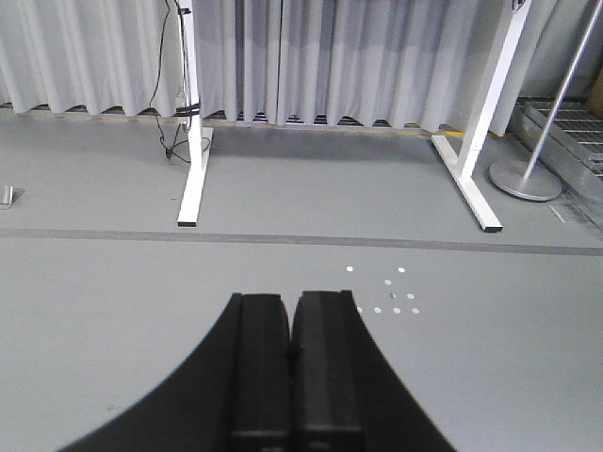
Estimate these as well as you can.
Which is more close to camera, the surface at [357, 115] or the surface at [562, 352]?

The surface at [562, 352]

Camera distance of the surface at [87, 37]?

6 feet

camera to the surface at [175, 250] distance pls

5 feet

For this image, determine the depth of the surface at [298, 236].

5 feet

Has the surface at [375, 284] got more than 10 feet of space between it and the camera?

No

Compute the depth of the surface at [151, 360] in camera coordinates.

4 feet

How far is the surface at [151, 360] from the surface at [375, 284]?

2 feet

distance the surface at [562, 352] and the surface at [175, 250]

4 feet

